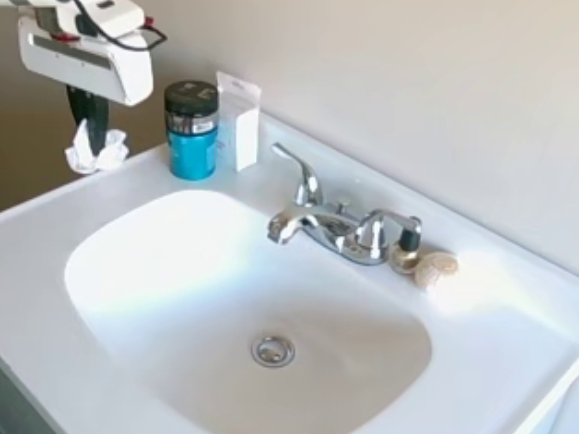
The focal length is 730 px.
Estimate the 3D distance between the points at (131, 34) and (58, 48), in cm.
11.1
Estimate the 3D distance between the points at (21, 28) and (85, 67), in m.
0.116
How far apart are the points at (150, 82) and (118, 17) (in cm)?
8.2
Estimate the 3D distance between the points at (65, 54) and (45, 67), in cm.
5.3
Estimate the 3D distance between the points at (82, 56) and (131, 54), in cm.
7.6
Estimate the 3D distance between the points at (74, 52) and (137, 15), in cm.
9.7
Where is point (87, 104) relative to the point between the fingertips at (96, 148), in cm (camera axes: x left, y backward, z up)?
0.1, 5.1, 5.1
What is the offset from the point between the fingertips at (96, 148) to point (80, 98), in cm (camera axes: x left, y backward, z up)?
1.1, 4.6, 5.8
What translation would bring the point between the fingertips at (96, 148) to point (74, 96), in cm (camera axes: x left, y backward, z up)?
1.9, 4.0, 6.1
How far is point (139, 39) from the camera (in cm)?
81.3
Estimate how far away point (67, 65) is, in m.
0.866
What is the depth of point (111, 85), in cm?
82.8
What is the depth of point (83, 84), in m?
0.861
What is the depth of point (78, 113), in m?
0.910
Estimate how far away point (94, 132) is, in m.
0.906
